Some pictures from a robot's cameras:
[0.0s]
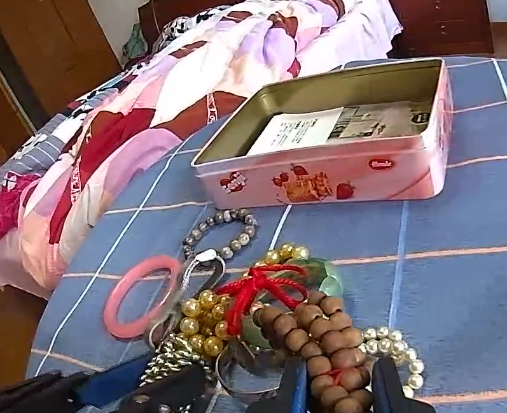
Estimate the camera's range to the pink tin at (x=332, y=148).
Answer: The depth is 25.1 cm.
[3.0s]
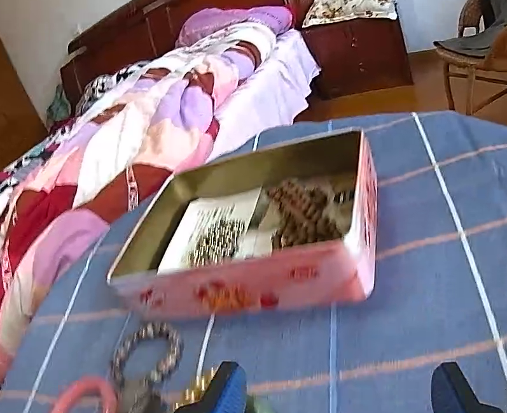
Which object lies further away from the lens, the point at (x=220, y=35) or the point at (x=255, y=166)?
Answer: The point at (x=220, y=35) lies farther out.
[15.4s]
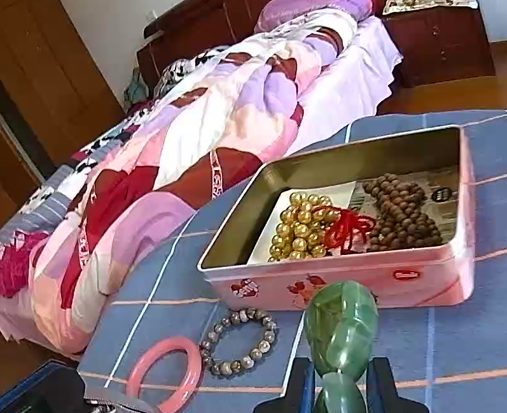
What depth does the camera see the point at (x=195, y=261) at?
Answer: Estimated at 39.5 cm.
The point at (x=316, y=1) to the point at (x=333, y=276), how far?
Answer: Somewhere around 201.4 cm.
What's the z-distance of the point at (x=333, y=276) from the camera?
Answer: Somewhere near 23.6 cm.
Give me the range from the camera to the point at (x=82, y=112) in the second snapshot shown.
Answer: About 241.2 cm from the camera.
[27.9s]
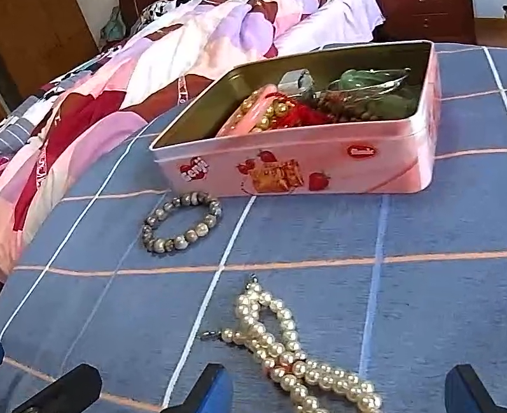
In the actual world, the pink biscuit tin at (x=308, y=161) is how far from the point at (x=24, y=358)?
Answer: About 23.7 cm, straight-line.
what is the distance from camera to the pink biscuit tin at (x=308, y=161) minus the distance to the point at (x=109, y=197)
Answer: That's about -12.5 cm.
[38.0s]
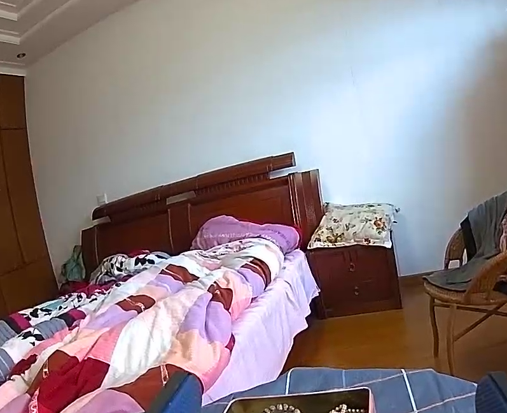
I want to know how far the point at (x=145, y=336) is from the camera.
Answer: Roughly 107.3 cm.
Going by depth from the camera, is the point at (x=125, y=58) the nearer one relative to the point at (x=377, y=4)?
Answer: Nope.
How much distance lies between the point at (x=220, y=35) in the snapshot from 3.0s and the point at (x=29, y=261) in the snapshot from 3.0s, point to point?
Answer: About 150.0 cm.
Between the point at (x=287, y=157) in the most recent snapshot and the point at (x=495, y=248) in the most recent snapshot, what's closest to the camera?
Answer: the point at (x=495, y=248) in the most recent snapshot
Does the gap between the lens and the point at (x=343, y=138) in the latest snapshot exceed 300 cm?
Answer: Nope.
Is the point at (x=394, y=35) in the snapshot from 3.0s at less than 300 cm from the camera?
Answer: Yep.
